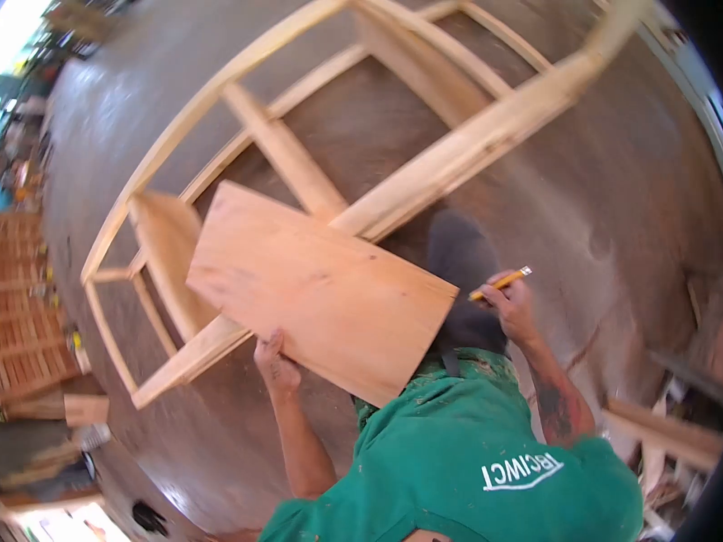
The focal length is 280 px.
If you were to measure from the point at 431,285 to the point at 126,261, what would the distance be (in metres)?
1.356

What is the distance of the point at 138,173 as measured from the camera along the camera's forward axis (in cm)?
57.6

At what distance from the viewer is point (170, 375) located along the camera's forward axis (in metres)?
0.598

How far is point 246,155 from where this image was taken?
81.6 centimetres

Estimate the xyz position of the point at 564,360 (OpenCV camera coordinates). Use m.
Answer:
(0.638, 0.267, 0.658)

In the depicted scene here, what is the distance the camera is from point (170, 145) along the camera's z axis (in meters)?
0.567

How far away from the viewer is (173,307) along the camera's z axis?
0.582 metres

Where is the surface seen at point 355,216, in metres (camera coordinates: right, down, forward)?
(-0.010, -0.095, 0.478)

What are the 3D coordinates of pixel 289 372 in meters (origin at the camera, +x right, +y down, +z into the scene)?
(-0.128, 0.186, 0.471)

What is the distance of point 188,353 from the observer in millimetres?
572

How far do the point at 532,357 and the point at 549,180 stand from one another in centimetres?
61.7

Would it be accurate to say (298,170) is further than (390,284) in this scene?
Yes

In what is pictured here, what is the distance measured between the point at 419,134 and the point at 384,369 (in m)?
0.636

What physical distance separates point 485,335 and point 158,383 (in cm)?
86.2

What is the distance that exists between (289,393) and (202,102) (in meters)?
0.717

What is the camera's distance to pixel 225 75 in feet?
1.719

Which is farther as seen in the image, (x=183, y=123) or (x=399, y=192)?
(x=183, y=123)

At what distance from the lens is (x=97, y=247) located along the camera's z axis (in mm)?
634

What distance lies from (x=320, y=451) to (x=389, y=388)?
0.558ft

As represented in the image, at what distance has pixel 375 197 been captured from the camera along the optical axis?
0.469m

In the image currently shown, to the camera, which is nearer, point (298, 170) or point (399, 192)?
point (399, 192)
